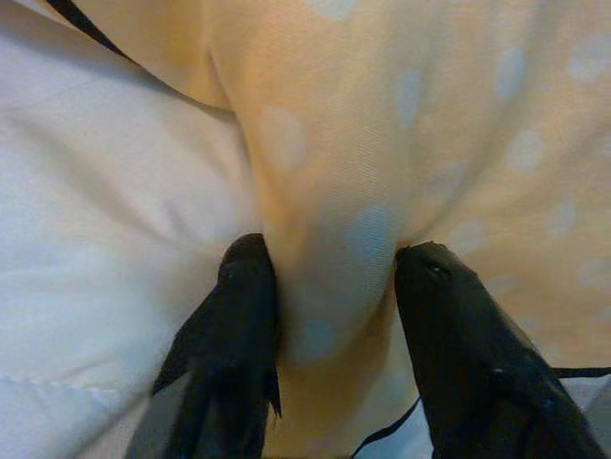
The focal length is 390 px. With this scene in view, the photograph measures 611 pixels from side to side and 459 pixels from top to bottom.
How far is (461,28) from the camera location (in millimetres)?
73

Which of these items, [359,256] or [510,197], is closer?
[359,256]

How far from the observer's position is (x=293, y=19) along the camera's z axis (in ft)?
0.201

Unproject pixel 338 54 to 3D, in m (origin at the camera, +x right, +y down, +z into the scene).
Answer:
(0.005, -0.029, 0.064)

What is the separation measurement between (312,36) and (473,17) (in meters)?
0.033

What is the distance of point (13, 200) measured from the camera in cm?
8.0

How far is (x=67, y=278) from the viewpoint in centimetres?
7.8

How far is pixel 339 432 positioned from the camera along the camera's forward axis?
10.8cm

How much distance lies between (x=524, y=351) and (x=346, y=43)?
2.25 inches

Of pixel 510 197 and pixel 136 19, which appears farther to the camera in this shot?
pixel 510 197

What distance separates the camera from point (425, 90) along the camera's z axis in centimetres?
7.6

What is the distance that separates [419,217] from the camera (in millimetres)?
96

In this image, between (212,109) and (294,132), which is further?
(212,109)

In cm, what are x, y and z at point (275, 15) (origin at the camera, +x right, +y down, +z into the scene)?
(-0.5, -3.4, 6.1)

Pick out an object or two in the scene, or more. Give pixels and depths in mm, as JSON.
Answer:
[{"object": "dotted yellow cloth", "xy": [334, 171], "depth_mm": 68}]

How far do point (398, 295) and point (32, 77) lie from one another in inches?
3.73

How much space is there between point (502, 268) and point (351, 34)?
0.267 ft

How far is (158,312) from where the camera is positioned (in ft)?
0.269
